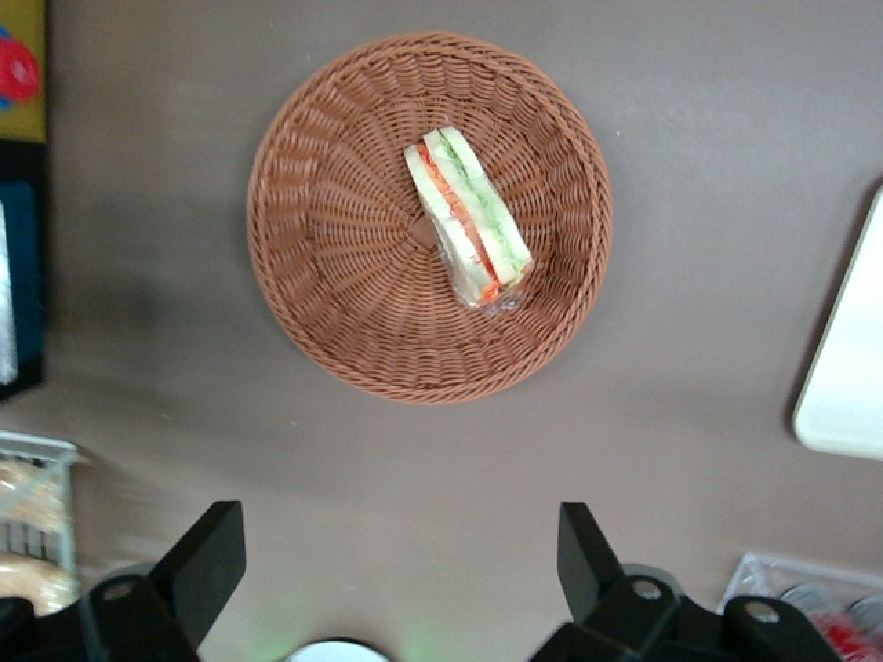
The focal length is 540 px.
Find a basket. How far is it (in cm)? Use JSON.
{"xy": [351, 272], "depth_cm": 48.3}
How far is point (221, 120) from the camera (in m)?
0.461
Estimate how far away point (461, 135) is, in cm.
44.1
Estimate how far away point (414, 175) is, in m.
0.414
